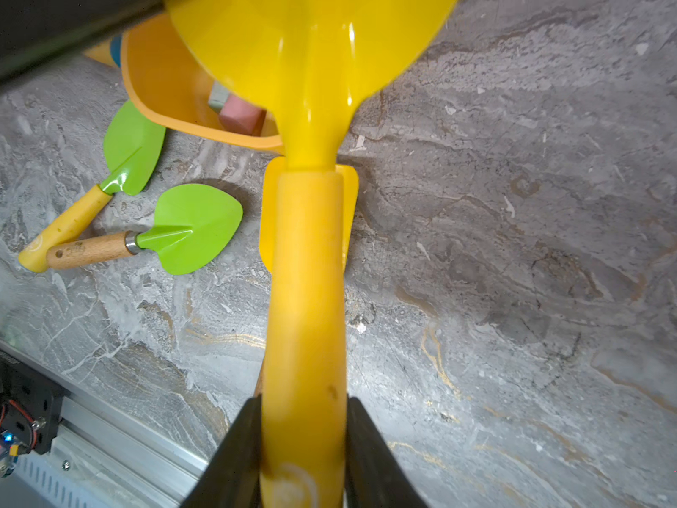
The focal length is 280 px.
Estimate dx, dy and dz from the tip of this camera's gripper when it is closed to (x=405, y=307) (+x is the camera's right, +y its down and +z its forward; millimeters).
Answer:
(56, -15, 107)

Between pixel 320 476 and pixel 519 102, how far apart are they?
215mm

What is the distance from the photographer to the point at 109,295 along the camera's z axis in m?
0.259

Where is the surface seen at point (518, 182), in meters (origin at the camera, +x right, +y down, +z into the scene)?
(0.109, -0.041, 0.189)

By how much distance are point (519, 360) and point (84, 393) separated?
389mm

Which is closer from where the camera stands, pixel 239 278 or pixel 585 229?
pixel 585 229

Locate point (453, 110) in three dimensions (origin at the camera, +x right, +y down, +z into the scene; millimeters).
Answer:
(74, -88, 196)

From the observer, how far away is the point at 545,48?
0.610 ft

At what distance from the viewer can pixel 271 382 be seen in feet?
0.229

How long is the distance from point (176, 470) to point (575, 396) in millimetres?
307

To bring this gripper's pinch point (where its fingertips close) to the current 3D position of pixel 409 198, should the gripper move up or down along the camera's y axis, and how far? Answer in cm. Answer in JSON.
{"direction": "up", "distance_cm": 8.5}

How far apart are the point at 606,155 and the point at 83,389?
18.28 inches

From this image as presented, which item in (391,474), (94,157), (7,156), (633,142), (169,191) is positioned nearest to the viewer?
(391,474)

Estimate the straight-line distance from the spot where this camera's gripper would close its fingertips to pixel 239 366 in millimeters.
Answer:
157

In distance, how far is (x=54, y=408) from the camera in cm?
26.7

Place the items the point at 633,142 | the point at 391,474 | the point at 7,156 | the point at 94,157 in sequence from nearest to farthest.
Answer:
the point at 391,474 < the point at 633,142 < the point at 94,157 < the point at 7,156

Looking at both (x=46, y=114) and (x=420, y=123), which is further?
(x=46, y=114)

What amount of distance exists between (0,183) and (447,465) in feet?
1.754

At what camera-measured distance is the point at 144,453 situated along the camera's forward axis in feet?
0.820

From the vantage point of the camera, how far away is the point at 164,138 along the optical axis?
9.74 inches

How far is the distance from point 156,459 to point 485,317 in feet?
0.990

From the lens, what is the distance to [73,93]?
270 millimetres

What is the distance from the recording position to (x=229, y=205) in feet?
0.707

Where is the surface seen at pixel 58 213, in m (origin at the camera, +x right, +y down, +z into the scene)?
(-0.306, -0.042, 0.274)

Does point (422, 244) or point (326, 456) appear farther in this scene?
point (422, 244)

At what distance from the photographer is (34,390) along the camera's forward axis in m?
0.269

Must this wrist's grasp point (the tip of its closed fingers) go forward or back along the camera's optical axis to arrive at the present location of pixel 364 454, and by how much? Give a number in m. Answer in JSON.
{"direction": "back", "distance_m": 0.026}
